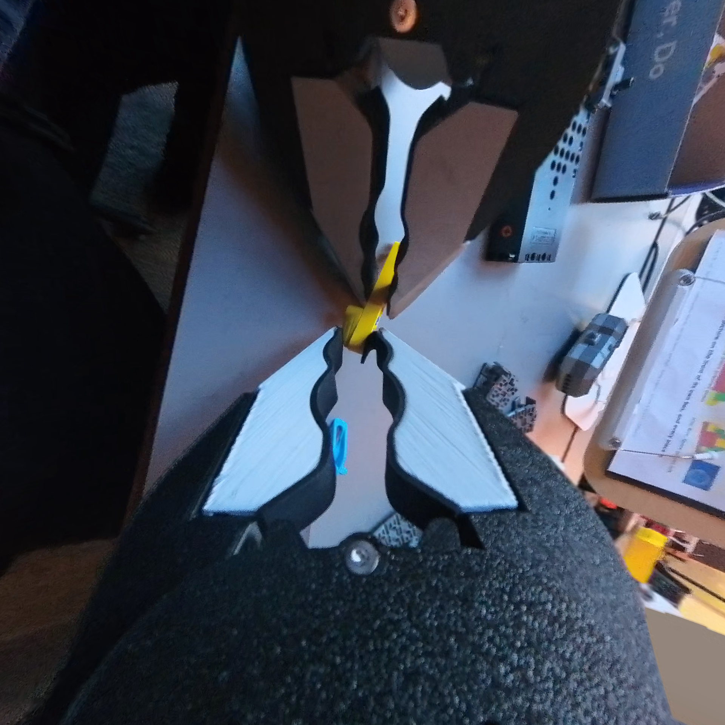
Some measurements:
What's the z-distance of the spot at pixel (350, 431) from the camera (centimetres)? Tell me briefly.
The spot at pixel (350, 431) sits 19.5 centimetres from the camera.
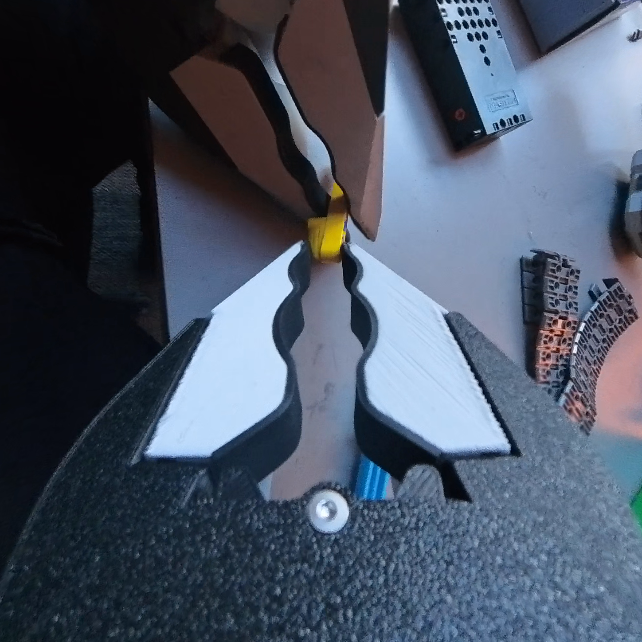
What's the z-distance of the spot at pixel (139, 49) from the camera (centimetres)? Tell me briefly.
The spot at pixel (139, 49) sits 11.2 centimetres from the camera.
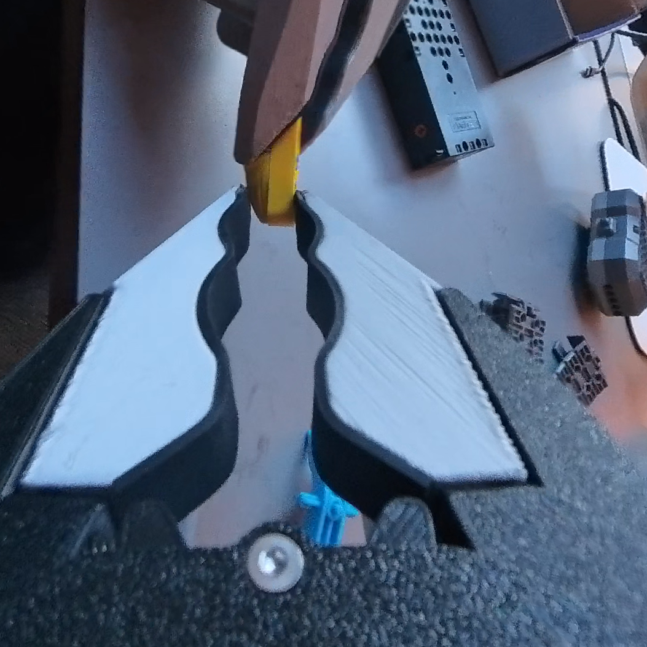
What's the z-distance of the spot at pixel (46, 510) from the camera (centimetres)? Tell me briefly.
The spot at pixel (46, 510) sits 6.1 centimetres from the camera.
